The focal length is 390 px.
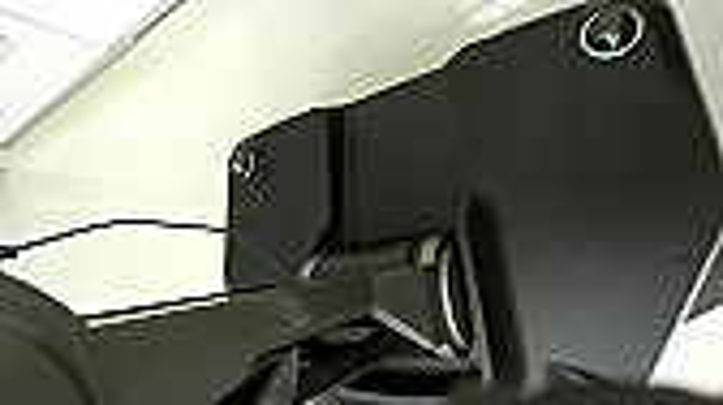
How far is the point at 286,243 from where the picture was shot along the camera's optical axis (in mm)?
587

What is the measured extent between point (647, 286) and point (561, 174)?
0.414ft

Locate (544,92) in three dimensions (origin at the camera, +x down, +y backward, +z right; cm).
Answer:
(-11.8, -41.6, 19.6)

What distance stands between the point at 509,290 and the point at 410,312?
12.4cm

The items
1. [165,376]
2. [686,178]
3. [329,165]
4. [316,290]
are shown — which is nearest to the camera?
[165,376]

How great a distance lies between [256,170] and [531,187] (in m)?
0.431

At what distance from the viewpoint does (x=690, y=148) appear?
34.6 centimetres

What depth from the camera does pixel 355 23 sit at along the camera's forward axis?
88.1 centimetres

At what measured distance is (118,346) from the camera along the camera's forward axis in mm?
164

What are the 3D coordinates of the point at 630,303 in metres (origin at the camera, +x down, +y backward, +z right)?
(0.093, -0.354, 0.246)

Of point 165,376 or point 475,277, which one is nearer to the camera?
point 165,376

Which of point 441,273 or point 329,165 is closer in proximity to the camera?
point 441,273

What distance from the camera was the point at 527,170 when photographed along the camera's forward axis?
41.1 cm

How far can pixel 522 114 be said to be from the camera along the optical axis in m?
0.423

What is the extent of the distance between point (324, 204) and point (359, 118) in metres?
0.154

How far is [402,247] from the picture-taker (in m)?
0.401

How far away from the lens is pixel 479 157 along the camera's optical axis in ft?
1.427

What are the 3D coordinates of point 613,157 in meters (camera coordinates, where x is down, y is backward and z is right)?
(-0.044, -0.378, 0.246)

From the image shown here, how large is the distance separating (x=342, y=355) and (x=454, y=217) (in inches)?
8.61

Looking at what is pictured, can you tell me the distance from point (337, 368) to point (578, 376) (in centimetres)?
21.0

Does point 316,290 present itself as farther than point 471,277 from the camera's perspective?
No

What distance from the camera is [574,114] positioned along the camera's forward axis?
1.310 ft

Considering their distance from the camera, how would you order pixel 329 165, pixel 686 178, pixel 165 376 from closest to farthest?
pixel 165 376 → pixel 686 178 → pixel 329 165
